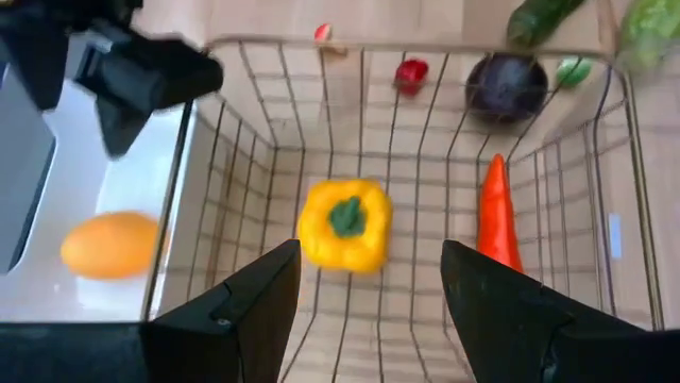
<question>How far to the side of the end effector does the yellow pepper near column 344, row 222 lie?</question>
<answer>Left 9 mm</answer>
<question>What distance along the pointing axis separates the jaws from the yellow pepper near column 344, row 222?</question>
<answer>130 mm</answer>
